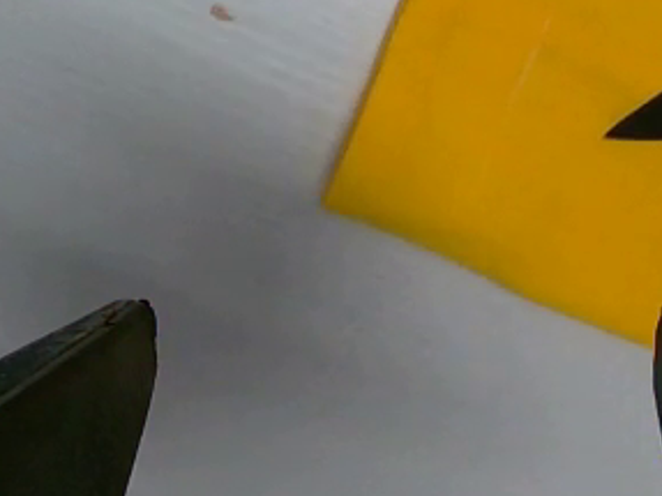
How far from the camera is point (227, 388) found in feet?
0.957

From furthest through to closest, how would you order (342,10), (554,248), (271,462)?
1. (271,462)
2. (554,248)
3. (342,10)

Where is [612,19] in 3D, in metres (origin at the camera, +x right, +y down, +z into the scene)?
(0.082, -0.067, 0.256)

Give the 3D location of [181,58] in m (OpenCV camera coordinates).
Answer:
(-0.041, -0.053, 0.258)

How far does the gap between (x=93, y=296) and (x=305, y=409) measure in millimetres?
75

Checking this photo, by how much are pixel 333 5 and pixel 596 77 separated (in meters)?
0.080

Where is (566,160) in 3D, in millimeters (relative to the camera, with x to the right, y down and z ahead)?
(72, -27, 269)

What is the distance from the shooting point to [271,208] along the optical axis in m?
0.273

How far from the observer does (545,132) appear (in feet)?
0.874

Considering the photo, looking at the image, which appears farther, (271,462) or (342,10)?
(271,462)

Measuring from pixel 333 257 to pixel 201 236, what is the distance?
40mm

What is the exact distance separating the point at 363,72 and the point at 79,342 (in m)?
0.154

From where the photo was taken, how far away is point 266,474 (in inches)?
11.92

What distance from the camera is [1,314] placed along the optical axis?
281 millimetres

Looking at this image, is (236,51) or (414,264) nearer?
(236,51)

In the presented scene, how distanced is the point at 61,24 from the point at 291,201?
8.0 centimetres

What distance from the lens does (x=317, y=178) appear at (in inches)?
10.64

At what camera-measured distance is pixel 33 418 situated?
0.111 meters

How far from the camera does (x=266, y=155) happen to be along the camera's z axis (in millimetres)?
268

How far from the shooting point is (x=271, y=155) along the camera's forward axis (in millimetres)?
268

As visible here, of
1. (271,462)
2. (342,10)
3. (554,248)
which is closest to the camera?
(342,10)

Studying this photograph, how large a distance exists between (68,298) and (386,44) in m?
0.121

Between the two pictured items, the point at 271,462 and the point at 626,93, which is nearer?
the point at 626,93
